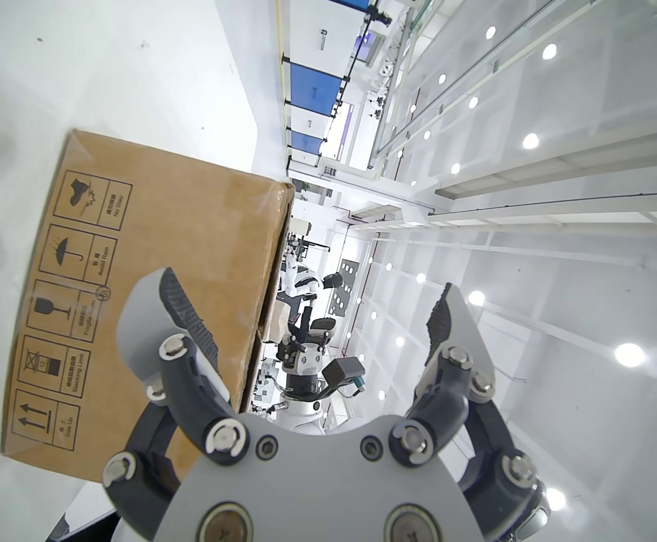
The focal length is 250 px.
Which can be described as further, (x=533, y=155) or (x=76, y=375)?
(x=533, y=155)

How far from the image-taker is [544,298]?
5240 mm

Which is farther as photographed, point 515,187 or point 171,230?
point 515,187

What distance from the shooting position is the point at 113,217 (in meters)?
0.16

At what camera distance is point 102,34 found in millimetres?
159

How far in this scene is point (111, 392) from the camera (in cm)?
15.7

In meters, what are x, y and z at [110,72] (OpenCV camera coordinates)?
(-0.167, -0.164, 0.178)

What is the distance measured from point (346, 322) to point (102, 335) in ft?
34.02

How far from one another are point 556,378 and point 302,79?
24.252ft

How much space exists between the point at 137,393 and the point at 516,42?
20.158 feet

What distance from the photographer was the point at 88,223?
0.511ft

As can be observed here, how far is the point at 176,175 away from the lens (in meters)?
0.17

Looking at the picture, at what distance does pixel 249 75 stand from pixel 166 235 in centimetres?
315.1

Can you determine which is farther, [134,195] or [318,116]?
[318,116]

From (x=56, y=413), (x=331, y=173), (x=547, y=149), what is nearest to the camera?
(x=56, y=413)

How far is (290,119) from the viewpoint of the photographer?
4.91 metres

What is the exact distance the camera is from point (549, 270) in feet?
17.17

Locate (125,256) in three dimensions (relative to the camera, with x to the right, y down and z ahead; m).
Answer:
(-0.130, -0.014, 0.160)

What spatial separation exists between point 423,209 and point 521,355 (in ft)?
15.55

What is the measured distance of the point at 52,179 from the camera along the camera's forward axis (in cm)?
15.4

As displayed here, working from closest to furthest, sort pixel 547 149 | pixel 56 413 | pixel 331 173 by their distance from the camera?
pixel 56 413 → pixel 547 149 → pixel 331 173

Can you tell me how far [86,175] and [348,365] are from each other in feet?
1.18

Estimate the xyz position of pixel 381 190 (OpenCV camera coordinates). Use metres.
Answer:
(1.886, -2.634, 7.442)
